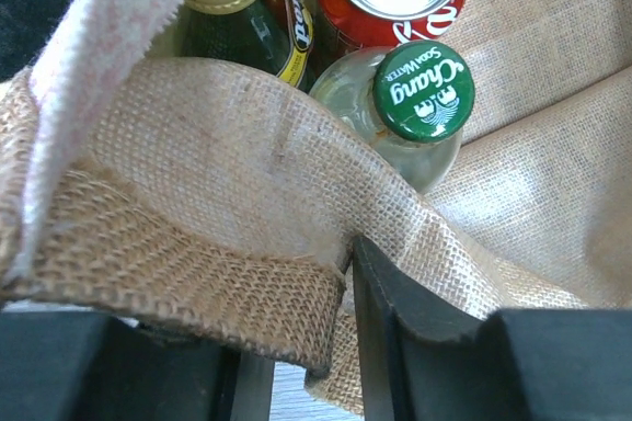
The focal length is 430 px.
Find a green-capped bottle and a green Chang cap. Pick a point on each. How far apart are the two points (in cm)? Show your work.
Green-capped bottle: at (405, 97), depth ≈ 14.7 cm
Green Chang cap: at (423, 82), depth ≈ 14.8 cm
Offset across the image ≈ 0.8 cm
Depth offset = 14.8 - 14.7 = 0.1 cm
Total distance = √(offset across the image² + depth offset²) = √(0.8² + 0.1²) = 0.8 cm
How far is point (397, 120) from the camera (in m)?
0.15
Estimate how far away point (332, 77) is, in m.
0.17
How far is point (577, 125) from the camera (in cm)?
26.8
